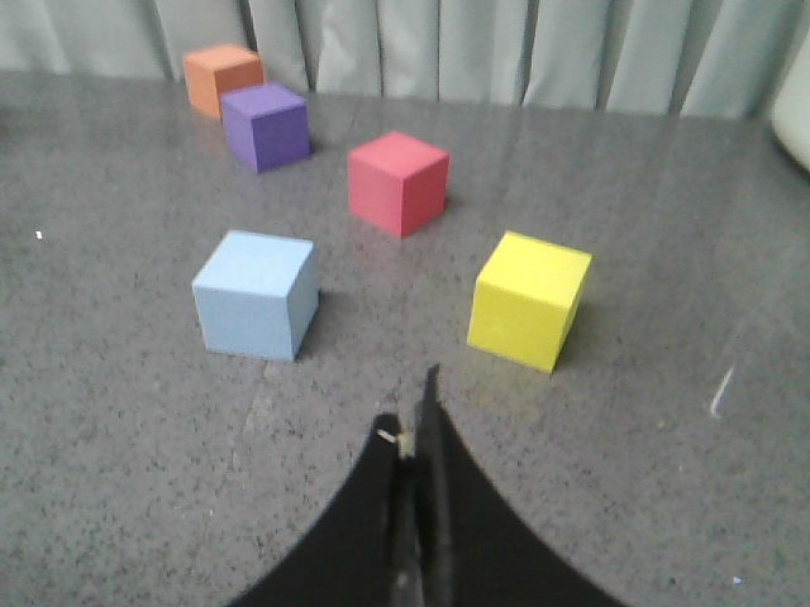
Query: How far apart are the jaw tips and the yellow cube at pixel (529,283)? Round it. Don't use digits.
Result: Eleven inches.
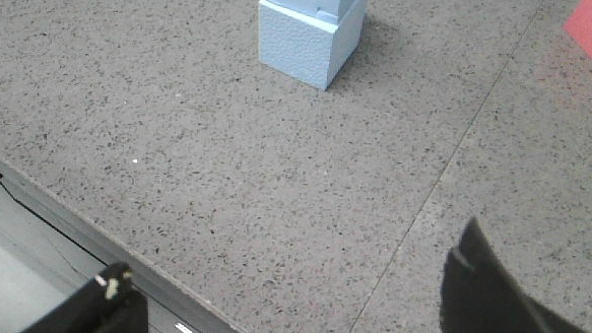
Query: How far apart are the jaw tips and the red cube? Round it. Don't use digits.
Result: Sixteen inches.
